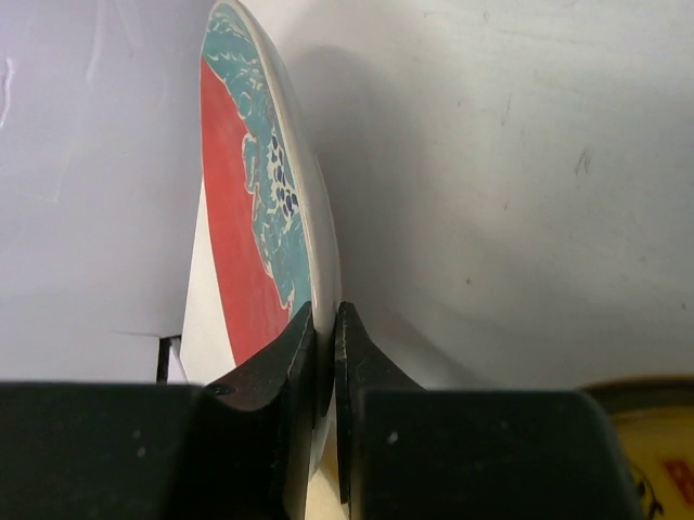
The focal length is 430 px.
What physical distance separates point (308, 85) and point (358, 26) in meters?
0.05

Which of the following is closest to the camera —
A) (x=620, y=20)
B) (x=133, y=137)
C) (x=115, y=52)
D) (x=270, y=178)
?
(x=620, y=20)

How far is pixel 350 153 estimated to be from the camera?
0.20 meters

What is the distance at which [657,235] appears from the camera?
100 mm

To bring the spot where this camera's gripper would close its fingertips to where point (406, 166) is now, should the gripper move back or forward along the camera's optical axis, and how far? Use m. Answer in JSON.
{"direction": "forward", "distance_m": 0.021}

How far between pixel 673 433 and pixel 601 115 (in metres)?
0.08

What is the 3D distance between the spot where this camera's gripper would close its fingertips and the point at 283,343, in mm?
46

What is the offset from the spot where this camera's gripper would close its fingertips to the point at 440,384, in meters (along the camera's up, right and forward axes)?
(-0.027, 0.041, 0.008)

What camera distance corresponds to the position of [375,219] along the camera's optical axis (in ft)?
0.61

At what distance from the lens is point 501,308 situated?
13.6 centimetres

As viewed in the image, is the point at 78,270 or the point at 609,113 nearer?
the point at 609,113

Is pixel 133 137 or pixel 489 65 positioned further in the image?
pixel 133 137

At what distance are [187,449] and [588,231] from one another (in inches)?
4.40

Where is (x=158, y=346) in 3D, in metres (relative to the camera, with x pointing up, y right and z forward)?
(-0.098, -0.232, 0.520)

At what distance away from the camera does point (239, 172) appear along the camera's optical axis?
23.0 cm

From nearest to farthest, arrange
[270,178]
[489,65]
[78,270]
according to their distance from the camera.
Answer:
1. [489,65]
2. [270,178]
3. [78,270]

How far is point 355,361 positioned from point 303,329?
0.03m

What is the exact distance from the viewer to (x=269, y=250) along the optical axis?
211 millimetres

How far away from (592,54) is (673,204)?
0.04m

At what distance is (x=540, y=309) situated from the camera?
12.5cm

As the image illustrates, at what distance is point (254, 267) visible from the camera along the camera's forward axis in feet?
0.77

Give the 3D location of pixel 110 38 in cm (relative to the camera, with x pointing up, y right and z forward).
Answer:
(18.4, -19.2, 33.9)

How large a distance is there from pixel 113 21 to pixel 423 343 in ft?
1.17

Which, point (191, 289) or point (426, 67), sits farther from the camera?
point (191, 289)

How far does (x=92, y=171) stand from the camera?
0.38 m

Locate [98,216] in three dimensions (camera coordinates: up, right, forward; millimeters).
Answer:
(49, -240, 405)

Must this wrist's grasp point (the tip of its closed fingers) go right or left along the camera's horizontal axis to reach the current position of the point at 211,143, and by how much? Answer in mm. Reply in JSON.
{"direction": "left", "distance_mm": 74}
